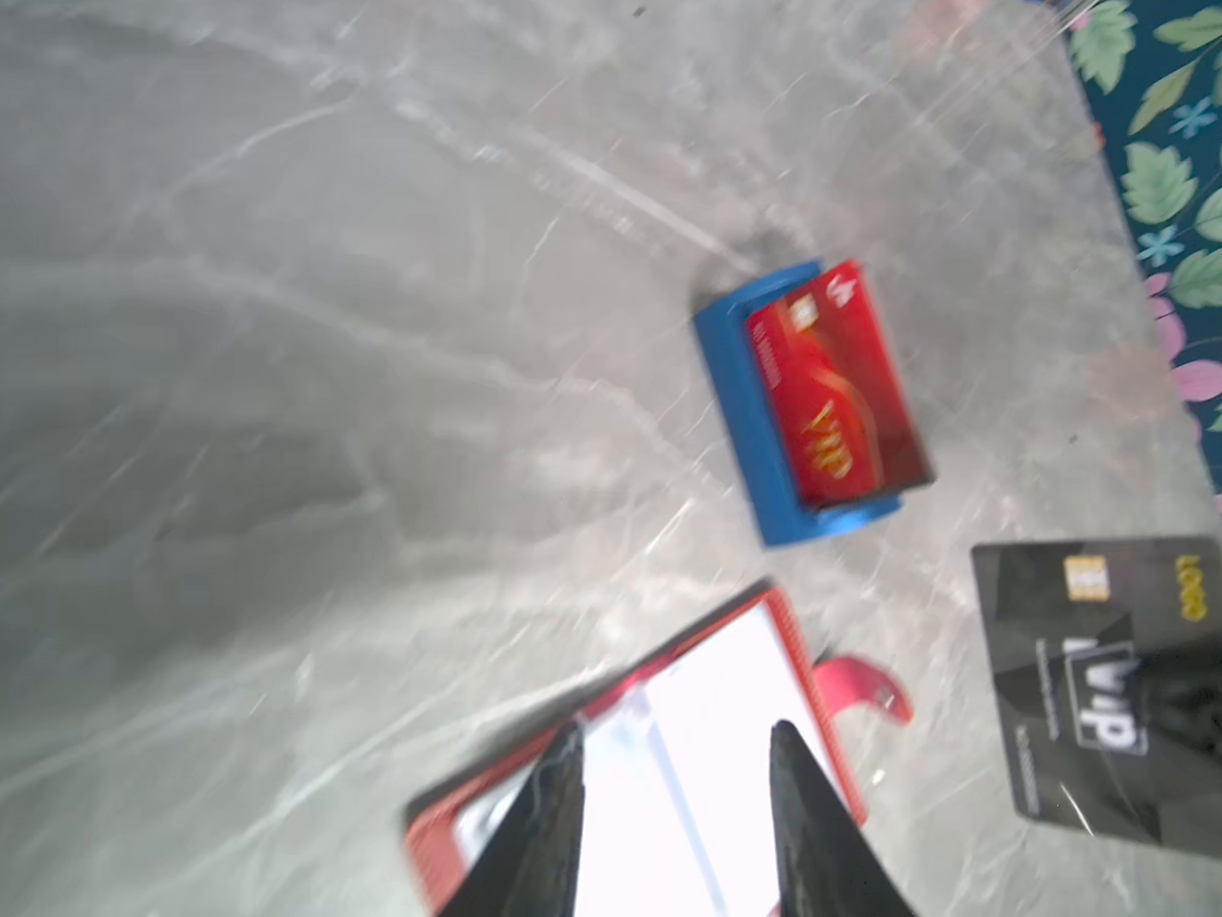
What's the overall length of the red VIP card at (853, 445)? Give it in metres.
Approx. 0.086 m

Can the hand, opened 0.02 m, get around the red VIP card at (853, 445)?
Nope

Find the distance between the blue card rack at (791, 523) and the red VIP card at (853, 445). Give it in metres.
Approx. 0.040 m

In this picture, how far from the camera is the blue card rack at (791, 523)? Give it in metres.
Approx. 0.223 m

